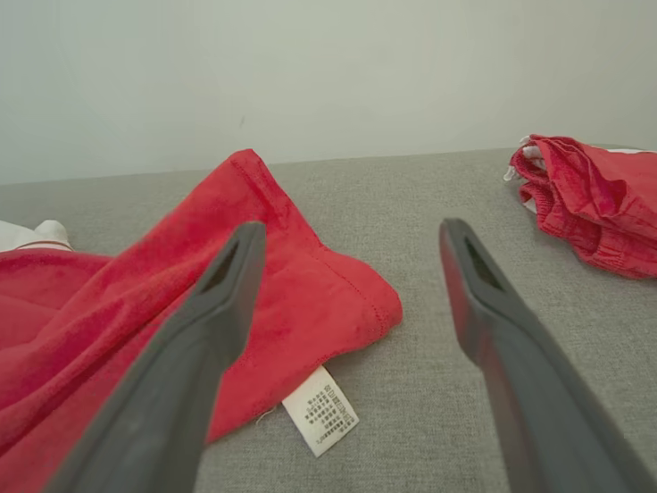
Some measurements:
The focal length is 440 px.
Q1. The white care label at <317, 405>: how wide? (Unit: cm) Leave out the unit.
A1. 2.5

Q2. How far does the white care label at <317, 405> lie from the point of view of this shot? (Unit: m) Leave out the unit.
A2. 0.206

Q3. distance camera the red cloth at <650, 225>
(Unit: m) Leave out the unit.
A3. 0.257

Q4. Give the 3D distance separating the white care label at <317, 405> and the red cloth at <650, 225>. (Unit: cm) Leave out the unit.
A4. 21.3

